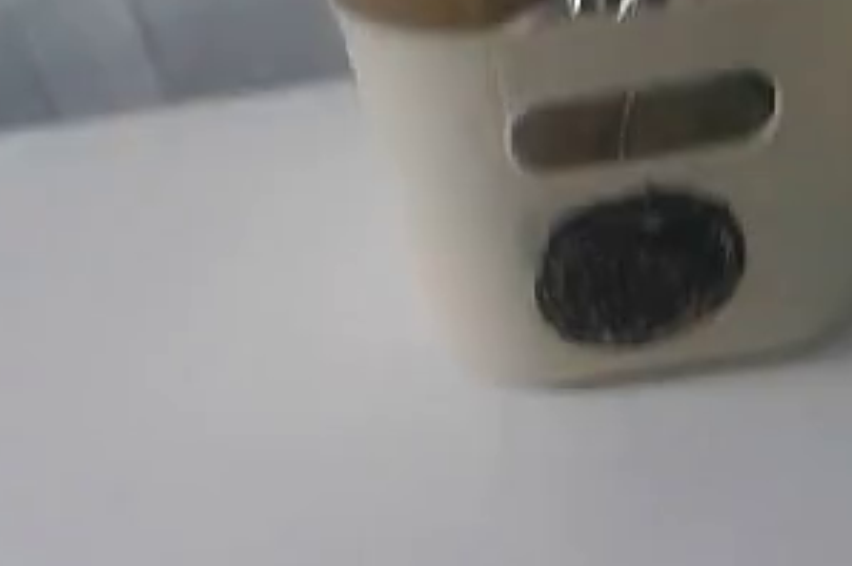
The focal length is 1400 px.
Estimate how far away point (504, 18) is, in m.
0.621
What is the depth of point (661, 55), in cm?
39.3
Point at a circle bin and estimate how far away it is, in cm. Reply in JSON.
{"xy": [644, 195], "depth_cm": 42.7}
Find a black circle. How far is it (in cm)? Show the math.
Position in the image: (636, 267)
Opposite edges: (539, 297), (742, 240)
Span in pixels = sqrt((742 - 539)^2 + (297 - 240)^2) = 211 px
Physical span: about 6.6 cm
Depth = focal length * physical span / span in pixels = 1400 * 6.6 / 211 = 43.8 cm
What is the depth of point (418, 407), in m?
0.503
